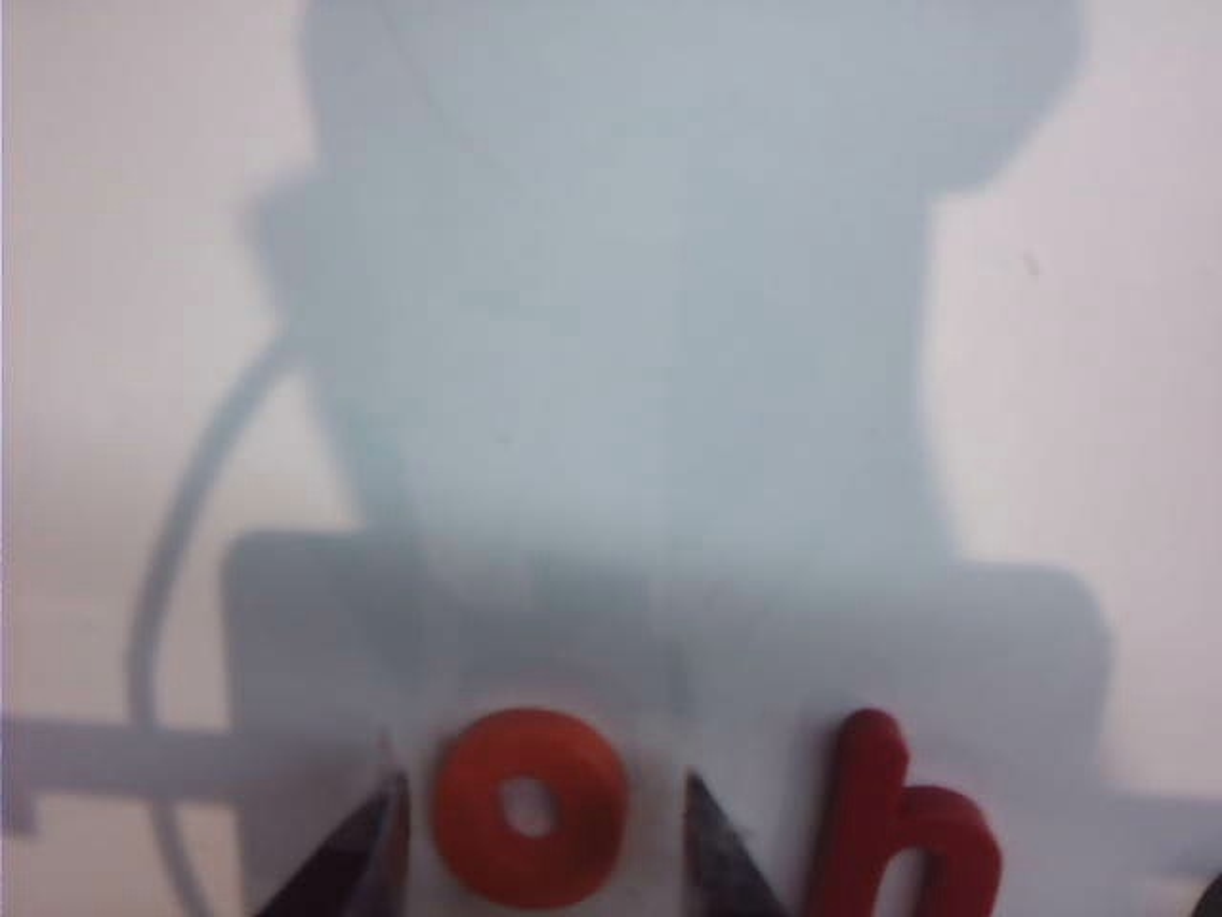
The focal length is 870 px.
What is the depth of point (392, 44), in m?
0.095
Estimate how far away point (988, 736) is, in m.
0.104
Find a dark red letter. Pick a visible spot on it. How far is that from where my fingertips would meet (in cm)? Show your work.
Where the fingertips would meet: at (540, 794), depth: about 9.6 cm
Dark red letter: at (881, 816), depth: about 10.3 cm
Forward = object depth - fingertip depth = 10.3 - 9.6 = 0.7 cm
Right of the fingertips: about 3.9 cm
Down from the fingertips: about 0.5 cm
Distance = sqrt(forward^2 + right^2 + down^2) = sqrt(0.7^2 + 3.9^2 + 0.5^2) = 4.0 cm
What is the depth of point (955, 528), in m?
0.099
